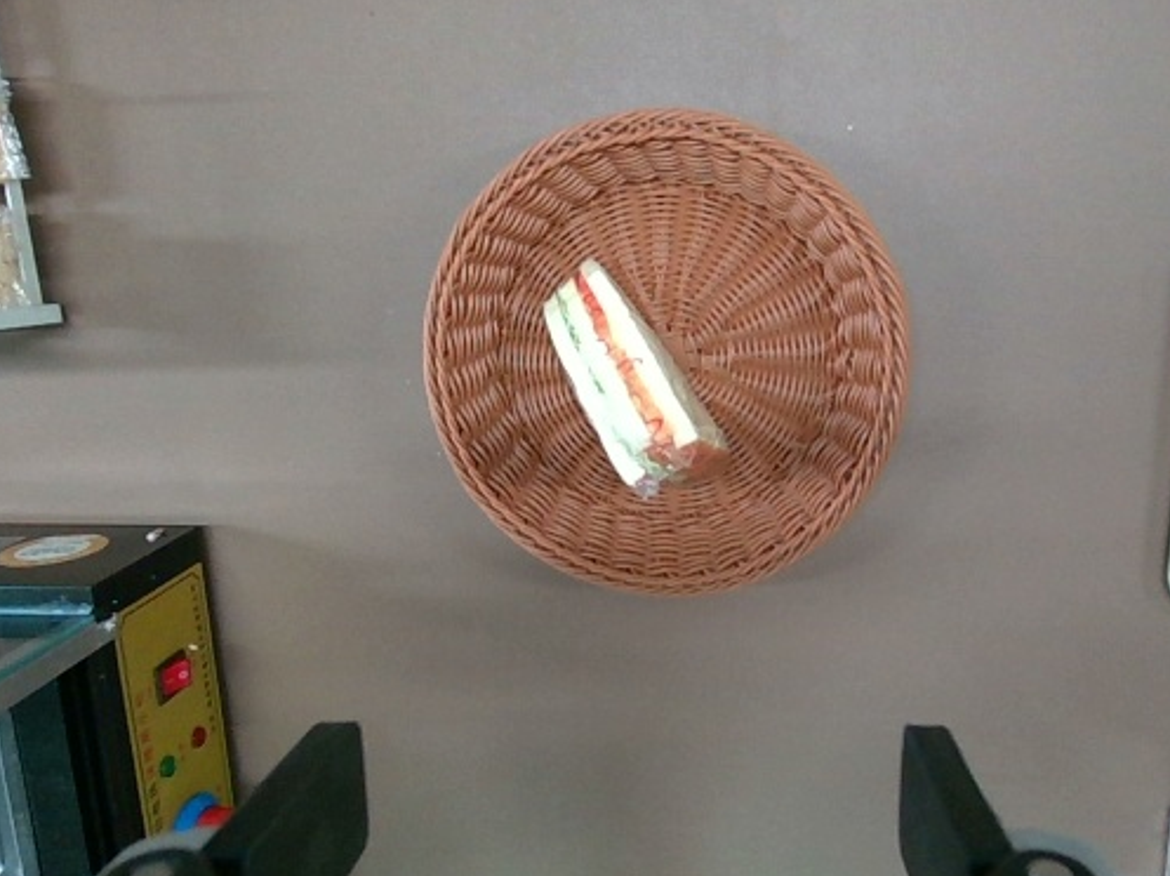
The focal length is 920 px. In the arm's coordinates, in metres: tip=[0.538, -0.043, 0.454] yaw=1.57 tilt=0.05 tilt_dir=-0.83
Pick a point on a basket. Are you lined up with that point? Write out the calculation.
Basket: pixel (761, 274)
Going straight down, the gripper lands at: (704, 412)
Gap right in the picture ≈ 0.034 m
Gap up in the picture ≈ 0.076 m
Picture right, in the arm's axes = (cos(yaw), sin(yaw)) = (cos(1.57), sin(1.57)) = (0.001, 1.000)
Picture up, in the arm's axes = (-sin(yaw), cos(yaw)) = (-1.000, 0.001)
Move = gap right × picture right + gap up × picture up = 0.034 × (0.001, 1.000) + 0.076 × (-1.000, 0.001) = (-0.076, 0.034) m
Goal = tip + move = (0.538, -0.043) + (-0.076, 0.034) = (0.462, -0.009) m
Length of the move = √((-0.076)² + 0.034²) = 0.083 m
Lined up (within 0.02 m)? 0.083 ≥ 0.02, so no
